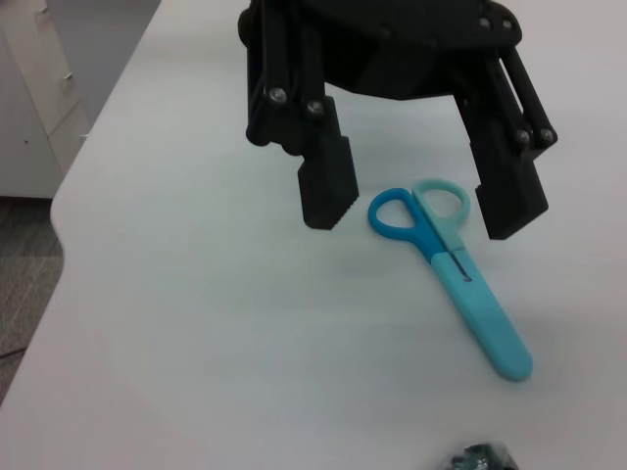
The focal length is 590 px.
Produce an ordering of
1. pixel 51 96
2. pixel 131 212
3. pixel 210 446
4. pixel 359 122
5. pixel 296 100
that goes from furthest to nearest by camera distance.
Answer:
1. pixel 51 96
2. pixel 359 122
3. pixel 131 212
4. pixel 210 446
5. pixel 296 100

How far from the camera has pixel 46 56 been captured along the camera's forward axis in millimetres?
1378

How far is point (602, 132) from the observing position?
0.360 metres

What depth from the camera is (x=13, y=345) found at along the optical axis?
126.5 centimetres

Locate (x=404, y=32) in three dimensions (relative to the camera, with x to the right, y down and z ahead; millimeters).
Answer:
(27, -66, 192)

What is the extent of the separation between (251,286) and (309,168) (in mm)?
115

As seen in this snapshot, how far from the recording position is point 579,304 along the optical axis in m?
0.263

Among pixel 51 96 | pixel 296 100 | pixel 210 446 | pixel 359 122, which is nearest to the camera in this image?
pixel 296 100

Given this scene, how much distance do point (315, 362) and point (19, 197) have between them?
160.5 centimetres

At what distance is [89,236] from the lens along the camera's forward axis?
30.7 cm

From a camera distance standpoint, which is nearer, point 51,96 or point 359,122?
point 359,122

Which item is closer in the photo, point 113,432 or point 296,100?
point 296,100

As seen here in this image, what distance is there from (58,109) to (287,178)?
1.284 meters

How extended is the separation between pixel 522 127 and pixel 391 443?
121 mm

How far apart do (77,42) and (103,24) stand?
0.041 metres

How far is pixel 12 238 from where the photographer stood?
1.512 m

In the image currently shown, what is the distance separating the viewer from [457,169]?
1.108 ft

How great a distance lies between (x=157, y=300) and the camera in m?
0.272

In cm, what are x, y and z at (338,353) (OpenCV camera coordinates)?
(0.8, 4.9, 24.7)

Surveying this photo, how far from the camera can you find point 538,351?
245 millimetres

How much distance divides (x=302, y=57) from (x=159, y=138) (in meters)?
0.215

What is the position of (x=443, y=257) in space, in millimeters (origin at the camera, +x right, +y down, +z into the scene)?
(57, 10, 276)
